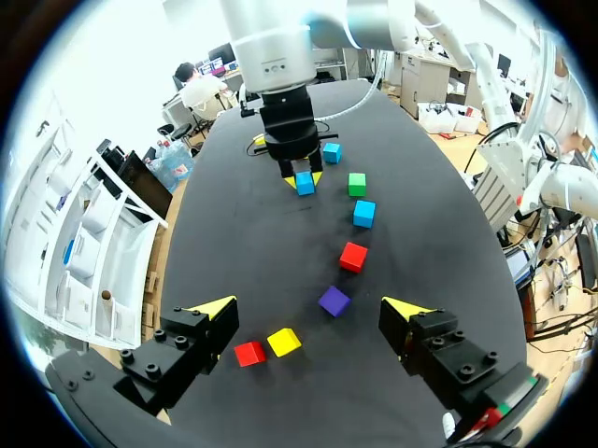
The camera is separated from the red cube at [249, 353] by 21.5 centimetres.
A string stretched from the spot at [310, 132] to the red cube at [249, 353] would measure 29.6 centimetres.
The vector from the purple cube at [334, 301] to the spot at [333, 391] has a length of 13.3 centimetres.
Between the spot at [303, 233] and the purple cube at [334, 301], the more distant from the lens is the spot at [303, 233].
The camera depth at the spot at [310, 132] is 22.2 centimetres.
Out of the spot at [419, 221] and the spot at [436, 170], the one further from the camera is the spot at [436, 170].
Going straight from the spot at [457, 233] to the spot at [262, 110] covers 36.4 centimetres.
The distance between the lens and the spot at [457, 233] is 27.2 centimetres.
